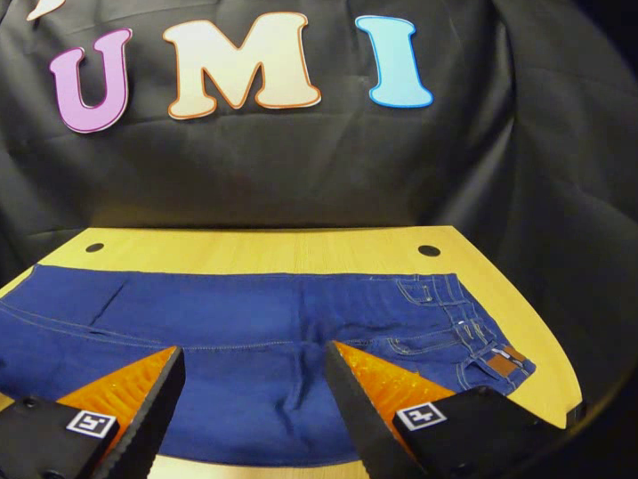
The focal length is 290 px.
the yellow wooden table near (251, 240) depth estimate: 0.681 m
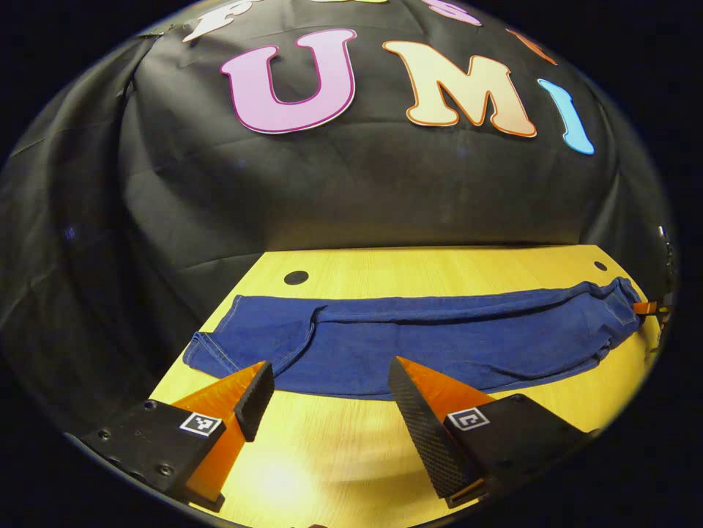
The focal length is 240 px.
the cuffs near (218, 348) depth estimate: 0.287 m
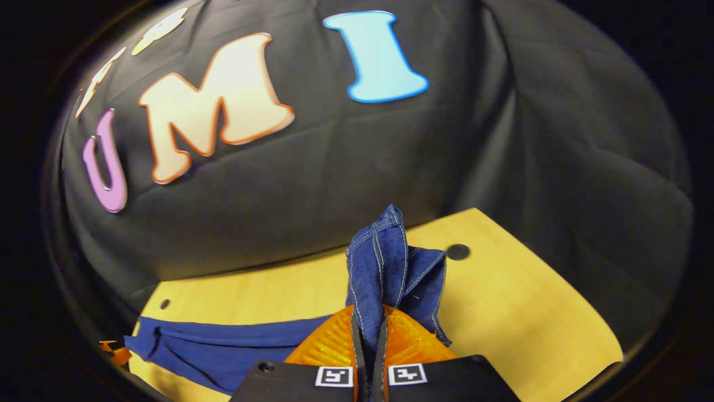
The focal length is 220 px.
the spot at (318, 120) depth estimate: 0.411 m
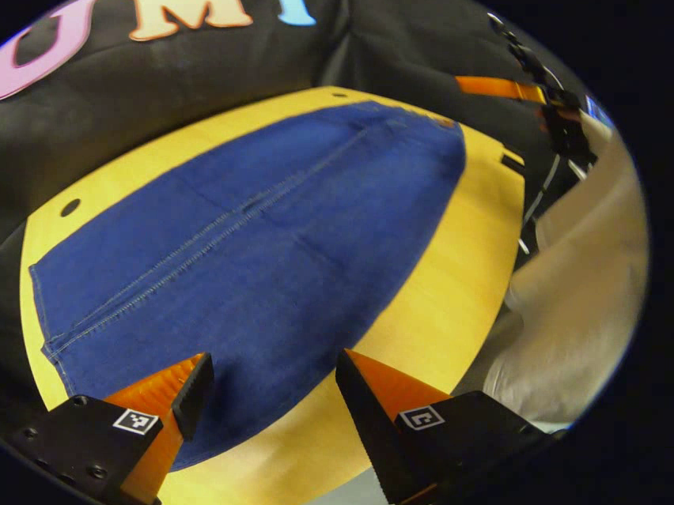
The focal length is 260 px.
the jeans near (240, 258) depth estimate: 0.218 m
